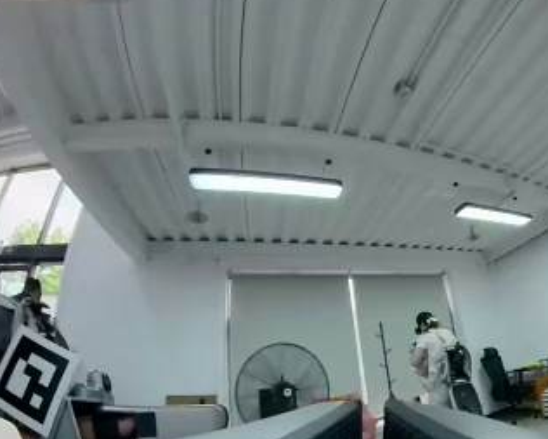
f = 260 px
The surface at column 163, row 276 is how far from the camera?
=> I'd say 351.7 centimetres.
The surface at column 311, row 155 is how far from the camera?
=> I'd say 226.7 centimetres.
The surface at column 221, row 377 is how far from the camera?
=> I'd say 292.6 centimetres.
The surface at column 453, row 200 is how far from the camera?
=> I'd say 253.6 centimetres.
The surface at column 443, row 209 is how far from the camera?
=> I'd say 271.0 centimetres.
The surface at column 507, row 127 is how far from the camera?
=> I'd say 160.8 centimetres.
